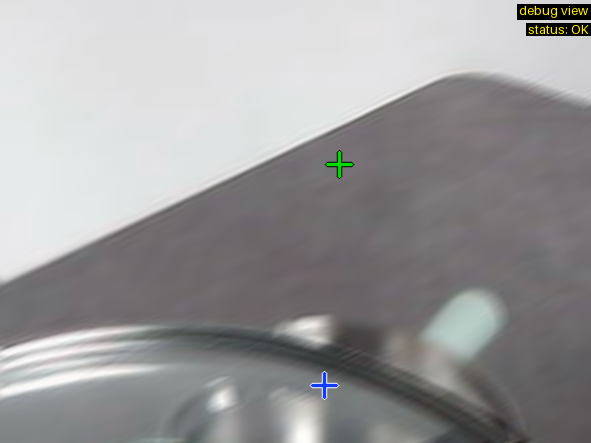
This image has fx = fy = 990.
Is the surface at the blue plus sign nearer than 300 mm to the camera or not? Yes
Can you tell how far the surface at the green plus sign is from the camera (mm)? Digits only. 961
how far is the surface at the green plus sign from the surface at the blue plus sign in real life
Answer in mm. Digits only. 770
